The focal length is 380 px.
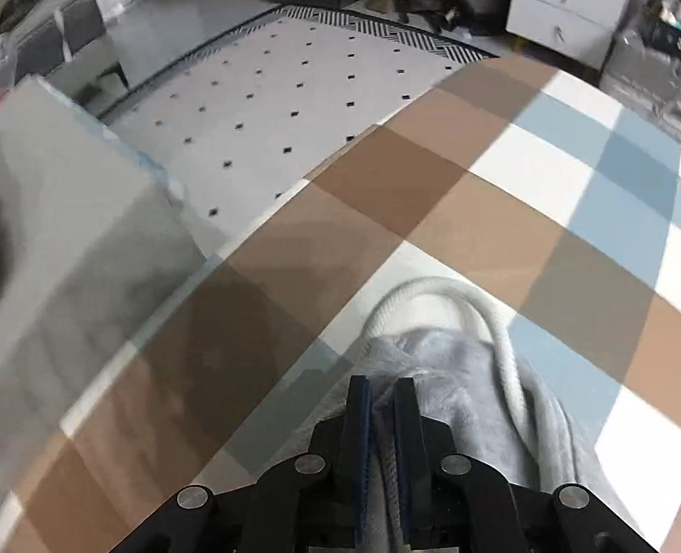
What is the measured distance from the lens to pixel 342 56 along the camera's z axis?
1025 mm

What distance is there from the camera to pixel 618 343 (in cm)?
13.6

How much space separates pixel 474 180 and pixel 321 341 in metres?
0.116

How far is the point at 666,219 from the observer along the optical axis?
6.44 inches

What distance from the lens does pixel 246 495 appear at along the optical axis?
6.8cm

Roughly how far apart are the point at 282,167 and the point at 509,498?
2.584 feet

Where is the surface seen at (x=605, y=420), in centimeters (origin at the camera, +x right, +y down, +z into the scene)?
(10.8, 5.9, 12.1)

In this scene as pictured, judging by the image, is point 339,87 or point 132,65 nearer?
point 339,87

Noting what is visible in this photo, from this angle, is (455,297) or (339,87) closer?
(455,297)

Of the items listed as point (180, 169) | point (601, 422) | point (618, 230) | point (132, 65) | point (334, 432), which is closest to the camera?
point (334, 432)

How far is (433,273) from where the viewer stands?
0.546 feet

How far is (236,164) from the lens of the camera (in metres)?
0.802

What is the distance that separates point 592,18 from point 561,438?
1115mm

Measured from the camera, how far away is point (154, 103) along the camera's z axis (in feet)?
3.326

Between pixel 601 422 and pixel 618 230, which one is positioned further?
pixel 618 230

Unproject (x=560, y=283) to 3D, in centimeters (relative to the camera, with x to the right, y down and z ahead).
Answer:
(10.1, 0.3, 15.5)

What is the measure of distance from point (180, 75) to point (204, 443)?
1.306 m

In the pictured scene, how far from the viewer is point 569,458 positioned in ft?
0.328

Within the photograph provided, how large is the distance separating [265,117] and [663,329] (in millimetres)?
925

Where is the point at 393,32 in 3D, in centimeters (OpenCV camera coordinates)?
(15.7, -83.9, 110.6)

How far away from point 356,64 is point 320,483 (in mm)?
1134

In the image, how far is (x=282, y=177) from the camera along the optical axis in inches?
30.10

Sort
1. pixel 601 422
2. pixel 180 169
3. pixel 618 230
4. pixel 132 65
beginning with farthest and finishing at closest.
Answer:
pixel 132 65 → pixel 180 169 → pixel 618 230 → pixel 601 422
